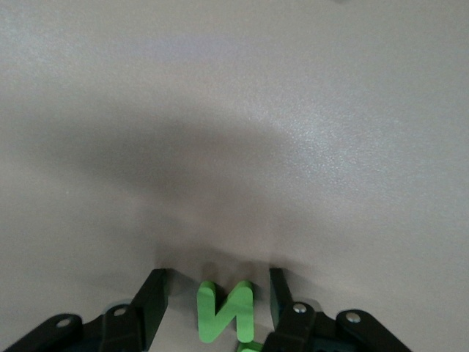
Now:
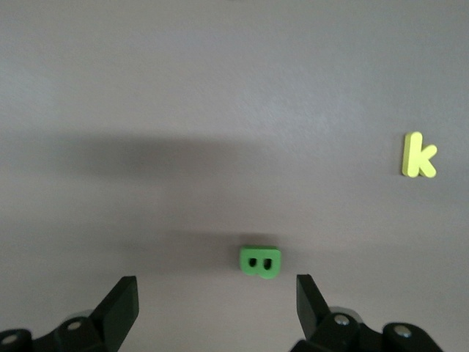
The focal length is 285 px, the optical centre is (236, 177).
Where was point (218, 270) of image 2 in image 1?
out of view
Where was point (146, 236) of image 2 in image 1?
[113, 291]
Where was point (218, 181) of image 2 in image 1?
[234, 244]
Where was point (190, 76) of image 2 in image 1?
[237, 90]
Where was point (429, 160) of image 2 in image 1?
out of view
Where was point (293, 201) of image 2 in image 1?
[331, 299]
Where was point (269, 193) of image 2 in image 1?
[301, 279]
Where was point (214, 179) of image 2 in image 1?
[230, 240]
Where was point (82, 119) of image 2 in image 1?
[69, 107]
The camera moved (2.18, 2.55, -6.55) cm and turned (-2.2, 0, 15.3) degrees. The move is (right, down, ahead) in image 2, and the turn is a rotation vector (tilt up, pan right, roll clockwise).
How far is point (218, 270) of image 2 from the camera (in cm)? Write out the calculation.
Match in image 1: out of view, so can't triangulate
Estimated depth ≈ 22.7 cm
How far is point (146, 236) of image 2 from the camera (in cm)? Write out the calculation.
Match in image 1: (113, 291)
Lens distortion: small
Without the rotation = (113, 291) rotated by (2.2, 0, -15.3) degrees = (147, 306)
Shift in y = 306 − 236 = 70 px
Pixels from centre = 306 − 177 = 129 px
Depth = (focal length × move down − pixels from centre × move ahead) ÷ shift = (285 × 2.55 − 129 × (-6.55)) ÷ 70 = (726.75 − (-844.95)) ÷ 70 = 1571.7 ÷ 70 = 22.5 cm
